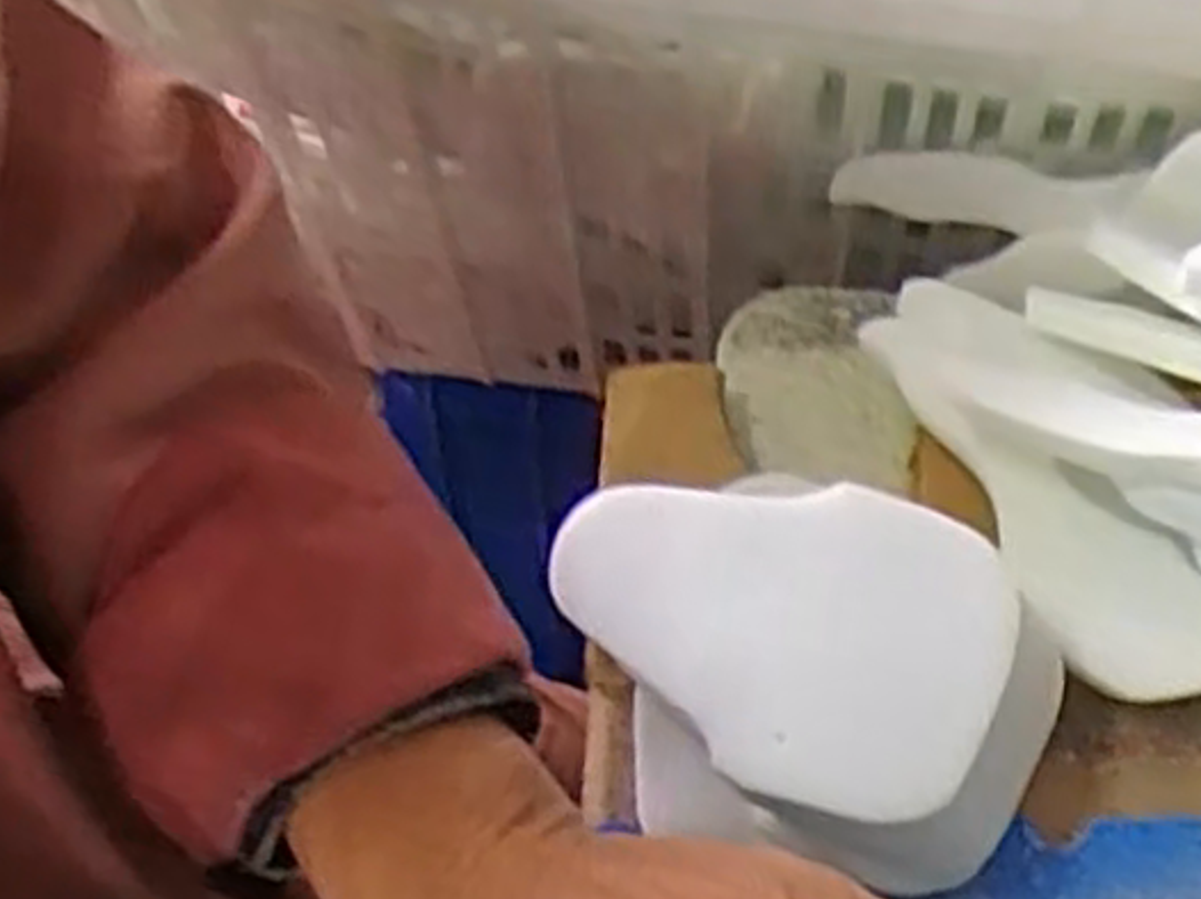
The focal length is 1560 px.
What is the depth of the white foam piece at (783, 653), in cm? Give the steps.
Opposite edges: (553, 598), (1019, 598)
True size ~ 14.5 cm
Apparent size = 1019 - 553 = 466 px
Depth = focal length * true size / apparent size = 1560 * 14.5 / 466 = 48.5 cm
